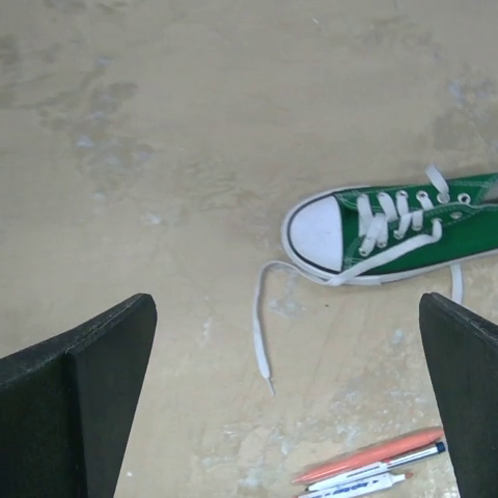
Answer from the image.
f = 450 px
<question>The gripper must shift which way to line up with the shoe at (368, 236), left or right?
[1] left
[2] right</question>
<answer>[2] right</answer>
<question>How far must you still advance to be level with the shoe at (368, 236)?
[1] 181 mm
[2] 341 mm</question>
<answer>[1] 181 mm</answer>
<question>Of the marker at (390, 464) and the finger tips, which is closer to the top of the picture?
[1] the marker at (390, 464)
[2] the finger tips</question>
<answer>[2] the finger tips</answer>
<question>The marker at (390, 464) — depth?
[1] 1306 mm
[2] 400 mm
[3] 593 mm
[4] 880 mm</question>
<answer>[2] 400 mm</answer>
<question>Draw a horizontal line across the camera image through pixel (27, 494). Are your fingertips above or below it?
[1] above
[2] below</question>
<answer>[1] above</answer>
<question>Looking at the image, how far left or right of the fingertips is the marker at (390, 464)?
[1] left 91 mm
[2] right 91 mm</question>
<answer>[2] right 91 mm</answer>
